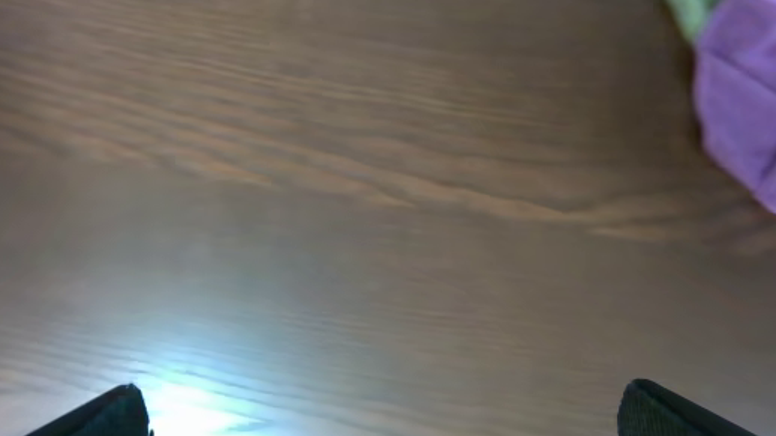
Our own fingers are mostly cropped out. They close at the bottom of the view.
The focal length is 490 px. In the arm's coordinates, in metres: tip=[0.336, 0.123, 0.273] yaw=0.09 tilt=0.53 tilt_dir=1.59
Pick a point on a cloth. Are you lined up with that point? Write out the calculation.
Cloth: pixel (775, 86)
Going straight down, the gripper lands at: (360, 324)
Gap right in the picture ≈ 0.319 m
Gap up in the picture ≈ 0.184 m
Picture right, in the arm's axes = (cos(yaw), sin(yaw)) = (cos(0.09), sin(0.09)) = (0.996, 0.090)
Picture up, in the arm's axes = (-sin(yaw), cos(yaw)) = (-0.090, 0.996)
Move = gap right · picture right + gap up · picture up = 0.319 · (0.996, 0.090) + 0.184 · (-0.090, 0.996) = (0.301, 0.212) m
New position = tip + move = (0.336, 0.123) + (0.301, 0.212) = (0.637, 0.335) m
Distance to move = √(0.301² + 0.212²) = 0.368 m
Lined up (within 0.02 m)? 0.368 ≥ 0.02, so no
